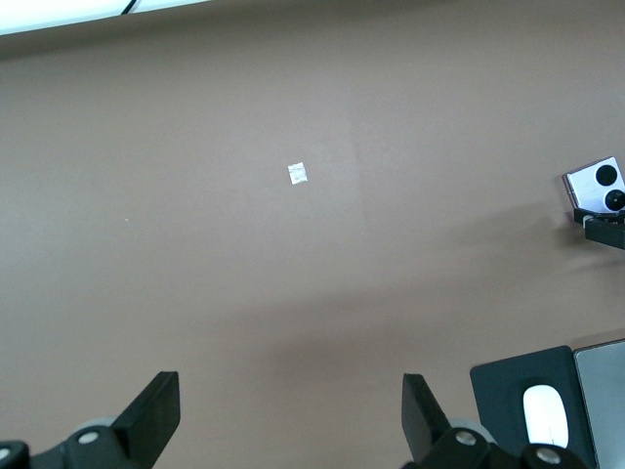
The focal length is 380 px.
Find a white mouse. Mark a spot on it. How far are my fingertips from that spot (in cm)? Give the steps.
Where the fingertips would meet: pixel (291, 381), depth ≈ 16.4 cm
White mouse: pixel (543, 407), depth ≈ 58.2 cm
Ahead = object depth - fingertip depth = 58.2 - 16.4 = 41.8 cm
Right of the fingertips ≈ 36.4 cm
Down from the fingertips ≈ 20.0 cm
Total distance = sqrt(ahead^2 + right^2 + down^2) = sqrt(41.8^2 + 36.4^2 + 20.0^2) = 58.9 cm
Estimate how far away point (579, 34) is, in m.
0.562
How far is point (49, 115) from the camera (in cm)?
58.7
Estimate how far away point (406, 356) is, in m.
0.594
